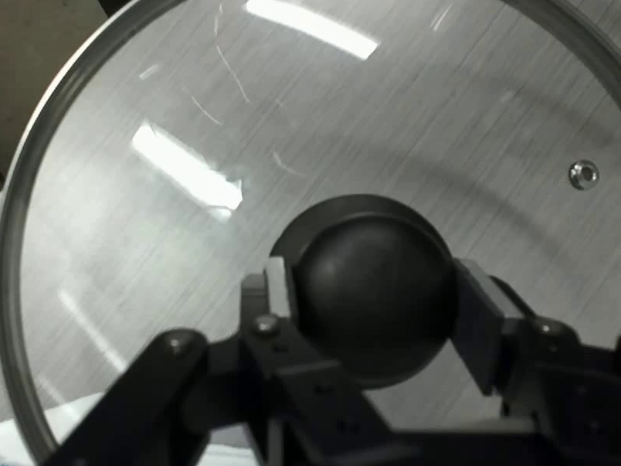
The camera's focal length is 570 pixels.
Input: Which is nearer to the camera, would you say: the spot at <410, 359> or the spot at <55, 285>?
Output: spot at <410, 359>
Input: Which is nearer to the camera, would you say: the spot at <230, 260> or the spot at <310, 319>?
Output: spot at <310, 319>
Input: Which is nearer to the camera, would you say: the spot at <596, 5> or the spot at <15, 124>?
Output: spot at <596, 5>
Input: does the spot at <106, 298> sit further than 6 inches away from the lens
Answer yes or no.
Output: yes
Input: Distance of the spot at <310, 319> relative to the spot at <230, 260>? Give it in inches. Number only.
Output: 4.1
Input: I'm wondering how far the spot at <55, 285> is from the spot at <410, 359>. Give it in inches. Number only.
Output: 6.5
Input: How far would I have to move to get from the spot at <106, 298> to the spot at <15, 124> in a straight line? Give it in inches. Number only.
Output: 37.4
